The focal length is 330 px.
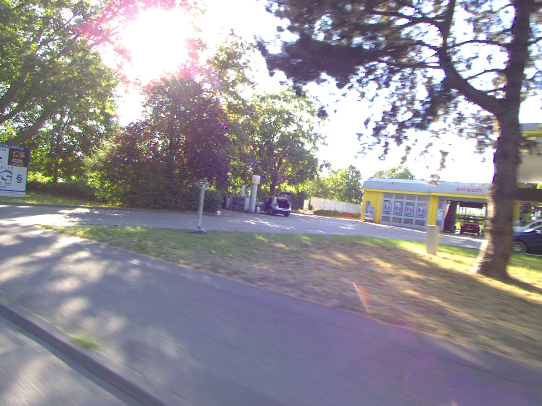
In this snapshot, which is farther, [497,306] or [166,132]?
[166,132]

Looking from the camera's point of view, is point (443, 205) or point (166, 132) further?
point (443, 205)

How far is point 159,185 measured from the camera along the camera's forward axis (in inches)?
755

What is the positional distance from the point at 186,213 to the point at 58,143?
1888 centimetres

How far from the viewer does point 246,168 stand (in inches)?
1252

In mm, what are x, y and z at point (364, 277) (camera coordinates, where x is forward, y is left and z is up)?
(6937, -1984, -1511)

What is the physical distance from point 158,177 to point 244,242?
10670 mm

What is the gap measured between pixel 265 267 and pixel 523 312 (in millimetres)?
4635

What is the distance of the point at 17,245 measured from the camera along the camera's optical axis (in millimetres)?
7446

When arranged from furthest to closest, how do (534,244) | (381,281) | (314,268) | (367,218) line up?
(367,218), (534,244), (314,268), (381,281)

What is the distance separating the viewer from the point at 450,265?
8.63 meters

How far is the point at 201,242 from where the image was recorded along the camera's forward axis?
9193 mm

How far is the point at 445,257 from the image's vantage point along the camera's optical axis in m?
9.60

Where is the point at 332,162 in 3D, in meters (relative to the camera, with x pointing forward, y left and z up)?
(37.71, -6.95, 4.46)

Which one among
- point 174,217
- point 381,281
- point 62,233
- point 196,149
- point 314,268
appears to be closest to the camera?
point 381,281

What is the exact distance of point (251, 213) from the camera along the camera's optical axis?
26.0 meters

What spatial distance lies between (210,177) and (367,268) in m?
15.7

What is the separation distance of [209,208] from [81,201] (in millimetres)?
12748

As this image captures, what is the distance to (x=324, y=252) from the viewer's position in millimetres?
9422

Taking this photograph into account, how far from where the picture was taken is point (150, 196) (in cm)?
1909

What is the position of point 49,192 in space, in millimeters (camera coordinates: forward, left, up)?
(29822, 18956, 841)

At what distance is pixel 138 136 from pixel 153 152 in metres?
1.18
